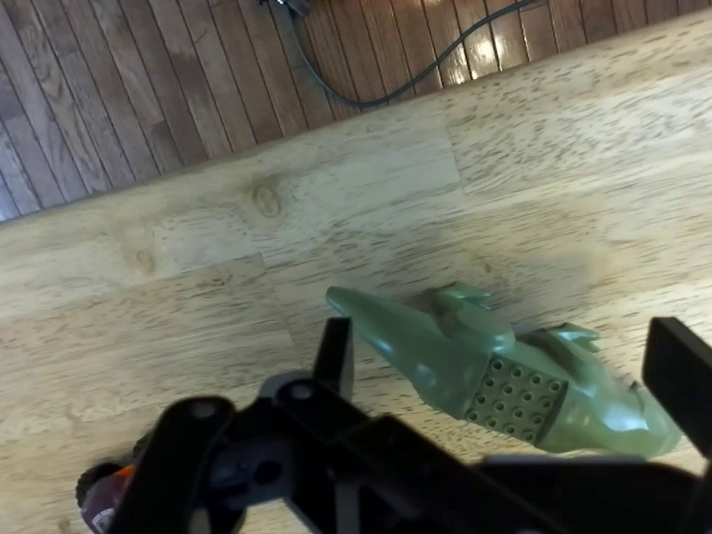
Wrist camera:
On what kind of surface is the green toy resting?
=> The green toy is resting on a light wooden surface.
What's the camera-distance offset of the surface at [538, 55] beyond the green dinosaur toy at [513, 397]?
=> 82.7 cm
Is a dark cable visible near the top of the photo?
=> Yes, it is.
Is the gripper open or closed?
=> It is open.
